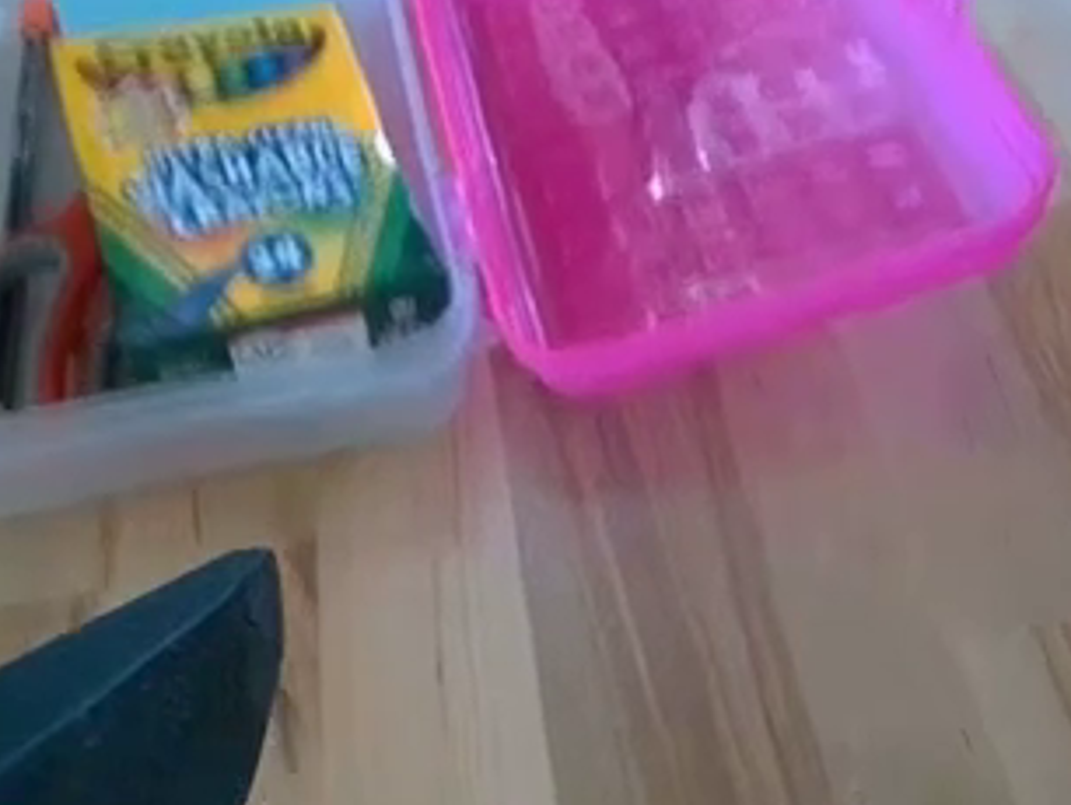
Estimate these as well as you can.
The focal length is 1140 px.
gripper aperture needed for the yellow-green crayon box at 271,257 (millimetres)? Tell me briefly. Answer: To grasp the yellow-green crayon box at 271,257, the gripper must open about 67 millimetres.
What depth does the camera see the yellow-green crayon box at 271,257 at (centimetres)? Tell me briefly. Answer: The z-distance from the camera to the yellow-green crayon box at 271,257 is 25.1 centimetres.
